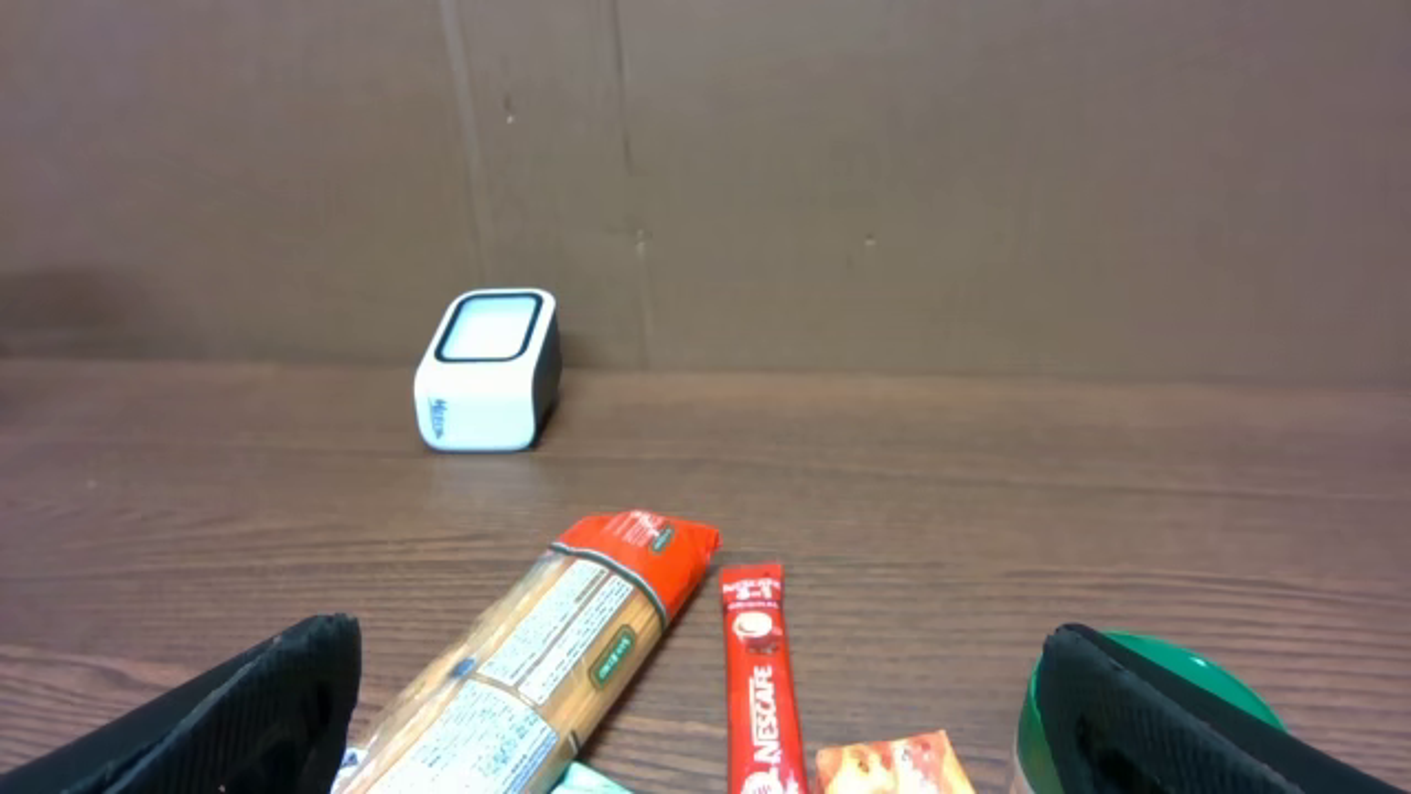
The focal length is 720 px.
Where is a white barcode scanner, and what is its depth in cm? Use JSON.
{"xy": [492, 362], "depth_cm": 52.1}
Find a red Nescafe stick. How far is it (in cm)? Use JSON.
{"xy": [766, 742], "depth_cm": 28.2}
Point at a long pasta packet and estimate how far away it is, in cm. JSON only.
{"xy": [488, 724], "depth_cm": 26.4}
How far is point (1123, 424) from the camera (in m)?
0.515
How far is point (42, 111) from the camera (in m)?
0.687
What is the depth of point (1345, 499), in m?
0.419
